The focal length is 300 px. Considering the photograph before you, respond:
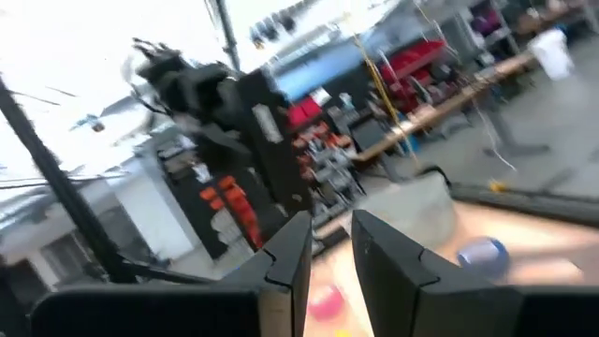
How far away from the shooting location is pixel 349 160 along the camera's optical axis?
8.203 ft

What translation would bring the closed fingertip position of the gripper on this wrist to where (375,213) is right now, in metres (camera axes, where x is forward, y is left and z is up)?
(0.591, -0.165, -0.080)

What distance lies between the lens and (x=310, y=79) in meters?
4.737

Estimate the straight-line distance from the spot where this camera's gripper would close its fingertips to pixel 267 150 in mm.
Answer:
216

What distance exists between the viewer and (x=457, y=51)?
184.25 inches

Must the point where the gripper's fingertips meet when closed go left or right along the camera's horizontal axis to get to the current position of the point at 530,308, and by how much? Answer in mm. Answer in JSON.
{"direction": "right", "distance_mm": 16}

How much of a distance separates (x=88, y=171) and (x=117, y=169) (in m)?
0.361

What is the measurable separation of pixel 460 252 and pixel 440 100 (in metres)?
2.618

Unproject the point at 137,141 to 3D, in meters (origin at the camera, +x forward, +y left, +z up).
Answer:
(4.361, 2.362, 0.427)

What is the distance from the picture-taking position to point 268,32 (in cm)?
430.5

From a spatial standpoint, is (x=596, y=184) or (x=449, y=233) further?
(x=596, y=184)

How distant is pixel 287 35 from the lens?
4.372 meters

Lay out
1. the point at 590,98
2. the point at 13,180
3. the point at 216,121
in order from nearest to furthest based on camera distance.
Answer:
the point at 216,121 < the point at 590,98 < the point at 13,180

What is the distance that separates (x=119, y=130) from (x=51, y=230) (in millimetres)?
1524

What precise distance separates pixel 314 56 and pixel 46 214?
14.045 feet

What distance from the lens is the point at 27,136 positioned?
0.626 metres

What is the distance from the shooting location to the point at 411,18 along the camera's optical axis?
15.312 ft

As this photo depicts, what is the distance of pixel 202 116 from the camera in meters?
0.363

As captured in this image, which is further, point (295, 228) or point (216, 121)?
point (216, 121)

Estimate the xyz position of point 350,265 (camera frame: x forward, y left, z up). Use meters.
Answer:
(0.629, -0.105, -0.196)

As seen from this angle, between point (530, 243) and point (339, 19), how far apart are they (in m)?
4.729

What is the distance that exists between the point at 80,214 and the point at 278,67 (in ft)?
14.227

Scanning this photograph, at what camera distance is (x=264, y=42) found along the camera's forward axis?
14.215 ft

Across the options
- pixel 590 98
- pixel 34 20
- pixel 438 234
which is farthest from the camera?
pixel 590 98

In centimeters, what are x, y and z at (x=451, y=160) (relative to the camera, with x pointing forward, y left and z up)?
(372.7, -187.7, 13.3)

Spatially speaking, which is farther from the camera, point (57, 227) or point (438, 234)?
point (57, 227)

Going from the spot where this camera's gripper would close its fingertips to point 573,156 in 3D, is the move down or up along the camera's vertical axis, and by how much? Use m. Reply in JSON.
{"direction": "up", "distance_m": 0.130}
